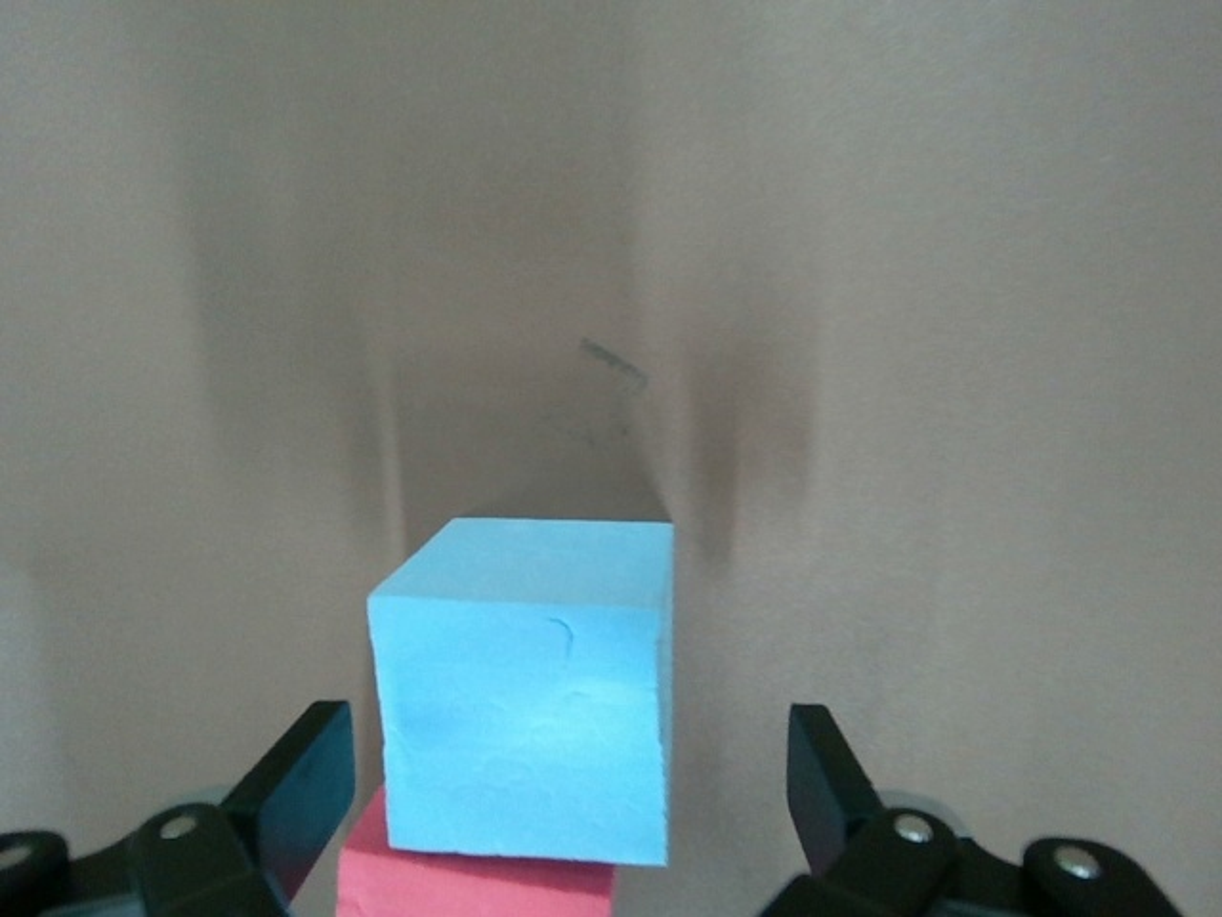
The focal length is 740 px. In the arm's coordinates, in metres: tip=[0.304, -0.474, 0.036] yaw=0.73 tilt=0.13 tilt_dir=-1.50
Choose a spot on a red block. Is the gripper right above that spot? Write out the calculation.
Red block: at (478, 889)
Going straight down, the gripper lands at: (570, 746)
Error right in the picture ≈ -0.016 m
Error up in the picture ≈ -0.018 m
Picture right, in the arm's axes = (cos(yaw), sin(yaw)) = (cos(0.73), sin(0.73)) = (0.745, 0.667)
Picture up, in the arm's axes = (-sin(yaw), cos(yaw)) = (-0.667, 0.745)
Move = error right × picture right + error up × picture up = -0.016 × (0.745, 0.667) + (-0.018) × (-0.667, 0.745) = (0.000, -0.024) m
Goal = tip + move = (0.304, -0.474) + (0.000, -0.024) = (0.304, -0.498) m
Length of the move = √(0.000² + (-0.024)²) = 0.024 m
Lined up (within 0.02 m)? 0.024 ≥ 0.02, so no
